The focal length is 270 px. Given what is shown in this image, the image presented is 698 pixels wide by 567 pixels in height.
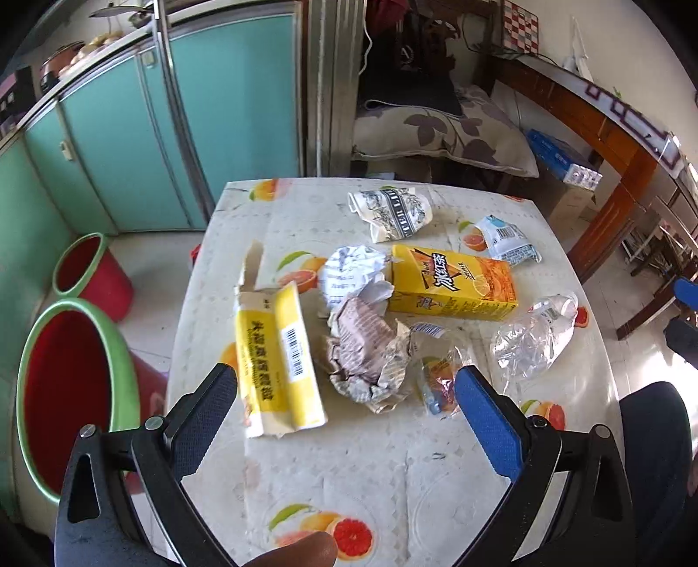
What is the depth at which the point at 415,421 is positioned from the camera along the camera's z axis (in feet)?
0.658

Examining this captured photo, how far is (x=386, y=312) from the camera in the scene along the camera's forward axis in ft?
0.839

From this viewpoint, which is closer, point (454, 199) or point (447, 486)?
point (447, 486)

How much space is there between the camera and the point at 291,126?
21.90 inches

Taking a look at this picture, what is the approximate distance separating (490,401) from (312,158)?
419 millimetres

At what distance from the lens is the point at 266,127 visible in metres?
0.553

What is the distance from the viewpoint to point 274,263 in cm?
28.2

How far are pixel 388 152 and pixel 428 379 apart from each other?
1.652 feet

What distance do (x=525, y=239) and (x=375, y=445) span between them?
312 mm

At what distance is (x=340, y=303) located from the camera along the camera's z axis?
204 mm

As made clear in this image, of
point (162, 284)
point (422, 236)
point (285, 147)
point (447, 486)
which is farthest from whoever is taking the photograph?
point (162, 284)

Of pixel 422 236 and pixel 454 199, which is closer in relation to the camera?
pixel 422 236

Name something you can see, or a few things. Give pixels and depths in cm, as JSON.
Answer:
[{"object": "table", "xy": [371, 471], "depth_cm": 17.6}, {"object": "juice box", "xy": [454, 284], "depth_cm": 23.5}]

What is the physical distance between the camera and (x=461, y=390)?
104 millimetres

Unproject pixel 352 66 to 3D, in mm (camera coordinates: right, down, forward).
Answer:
(12, -291, 267)

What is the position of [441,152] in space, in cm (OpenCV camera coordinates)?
(23.0, -31.7, 54.5)

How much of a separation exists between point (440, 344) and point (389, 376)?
0.069 metres

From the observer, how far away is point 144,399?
20.5cm
